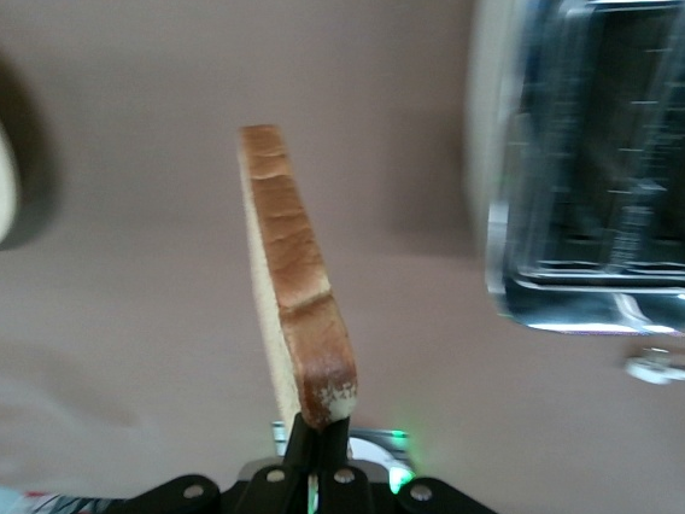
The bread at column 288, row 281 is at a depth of 15 centimeters.
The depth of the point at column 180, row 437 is 74 centimeters.
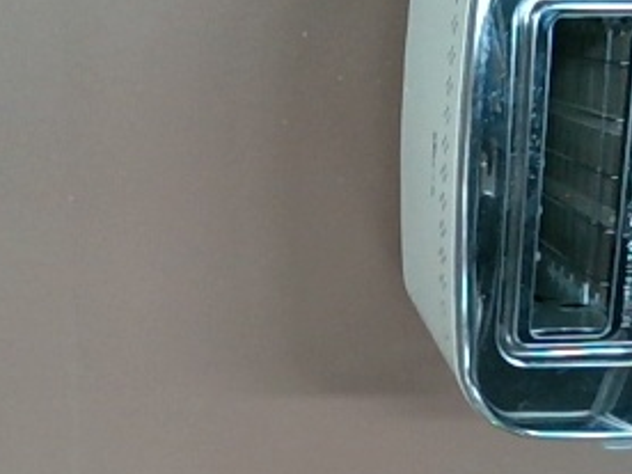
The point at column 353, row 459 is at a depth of 61 centimeters.
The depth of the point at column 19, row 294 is 56 centimeters.
